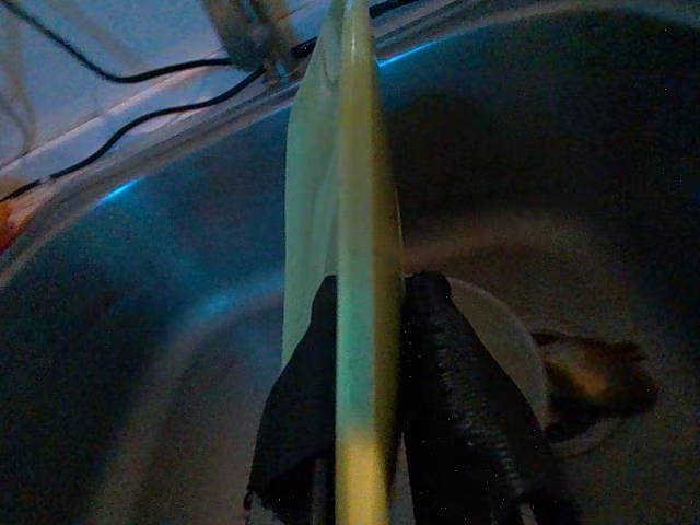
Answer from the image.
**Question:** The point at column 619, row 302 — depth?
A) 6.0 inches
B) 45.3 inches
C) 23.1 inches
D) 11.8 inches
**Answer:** D

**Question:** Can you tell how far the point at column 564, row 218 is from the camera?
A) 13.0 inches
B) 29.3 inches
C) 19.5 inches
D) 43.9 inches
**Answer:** A

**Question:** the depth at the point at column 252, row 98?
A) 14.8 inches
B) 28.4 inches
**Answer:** A

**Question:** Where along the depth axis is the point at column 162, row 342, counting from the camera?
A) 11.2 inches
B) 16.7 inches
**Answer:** B

